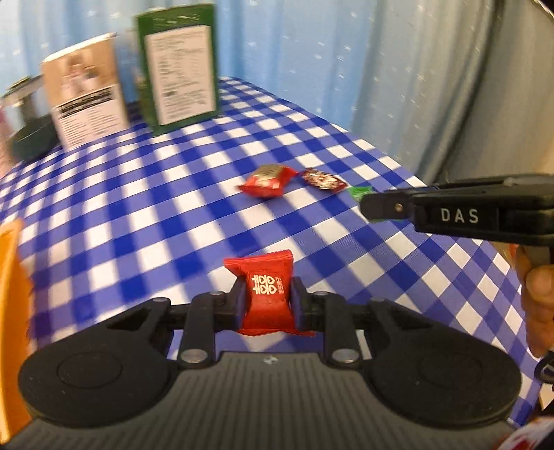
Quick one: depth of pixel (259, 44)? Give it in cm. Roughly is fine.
approximately 62 cm
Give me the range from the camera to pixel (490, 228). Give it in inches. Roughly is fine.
approximately 3 in
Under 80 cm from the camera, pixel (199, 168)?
yes
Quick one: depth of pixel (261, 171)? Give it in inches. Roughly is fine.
approximately 11 in
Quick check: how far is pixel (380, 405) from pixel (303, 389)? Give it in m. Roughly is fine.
approximately 0.02 m
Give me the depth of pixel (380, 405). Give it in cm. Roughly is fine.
approximately 4 cm
